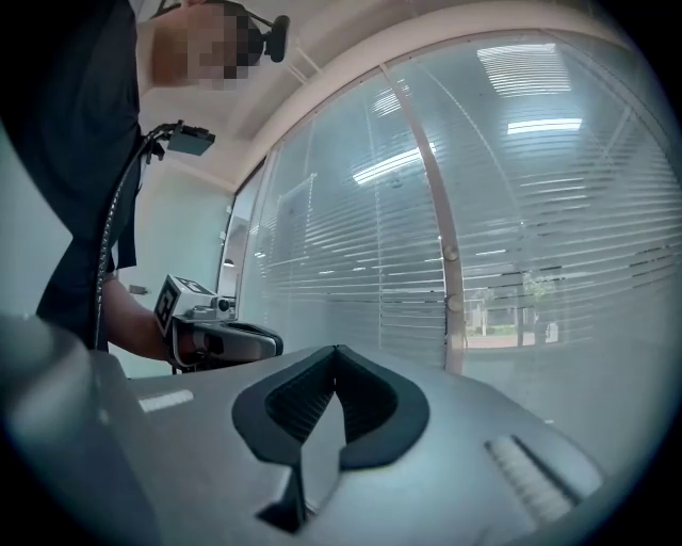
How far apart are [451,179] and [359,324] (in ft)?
1.412

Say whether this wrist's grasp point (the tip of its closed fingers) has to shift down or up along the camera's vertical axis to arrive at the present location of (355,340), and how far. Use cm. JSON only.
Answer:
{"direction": "down", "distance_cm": 14.4}

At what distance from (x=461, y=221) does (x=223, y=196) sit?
2.212m

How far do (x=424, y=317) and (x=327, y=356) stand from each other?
0.288 meters

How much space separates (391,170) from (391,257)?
0.268 metres

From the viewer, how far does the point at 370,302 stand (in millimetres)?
407

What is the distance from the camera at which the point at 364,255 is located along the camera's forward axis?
1.446ft

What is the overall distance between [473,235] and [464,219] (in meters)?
0.041

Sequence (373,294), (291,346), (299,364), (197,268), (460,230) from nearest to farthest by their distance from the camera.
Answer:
(299,364)
(460,230)
(373,294)
(291,346)
(197,268)

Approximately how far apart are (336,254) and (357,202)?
18.0 centimetres

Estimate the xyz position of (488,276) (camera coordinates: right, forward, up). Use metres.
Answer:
(0.281, 0.239, -0.016)

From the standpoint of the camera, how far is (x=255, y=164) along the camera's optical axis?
4.299 feet

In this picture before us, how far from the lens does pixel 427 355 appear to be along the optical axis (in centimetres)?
28.9

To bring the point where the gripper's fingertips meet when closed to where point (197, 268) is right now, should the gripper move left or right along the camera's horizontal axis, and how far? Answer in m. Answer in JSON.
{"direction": "left", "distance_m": 1.479}

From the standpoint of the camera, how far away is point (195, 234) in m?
1.378

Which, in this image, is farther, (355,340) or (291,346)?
(291,346)

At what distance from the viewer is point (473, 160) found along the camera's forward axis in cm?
27.4

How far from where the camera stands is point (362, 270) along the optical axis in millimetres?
439

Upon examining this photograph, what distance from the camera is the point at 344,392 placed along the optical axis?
8.5 cm

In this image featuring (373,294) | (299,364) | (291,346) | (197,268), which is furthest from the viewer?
(197,268)

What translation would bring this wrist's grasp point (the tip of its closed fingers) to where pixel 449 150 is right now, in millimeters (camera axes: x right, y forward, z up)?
(293, 209, 358)

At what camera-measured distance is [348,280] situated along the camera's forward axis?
0.461 meters

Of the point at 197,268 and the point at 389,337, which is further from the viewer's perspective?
the point at 197,268

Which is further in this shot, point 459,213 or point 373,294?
point 373,294

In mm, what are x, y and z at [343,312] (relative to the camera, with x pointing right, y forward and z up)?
(13, 454, -130)

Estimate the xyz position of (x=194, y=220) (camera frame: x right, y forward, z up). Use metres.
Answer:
(-1.580, 1.373, 0.523)

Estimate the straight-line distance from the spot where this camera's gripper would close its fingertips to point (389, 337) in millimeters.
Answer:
302
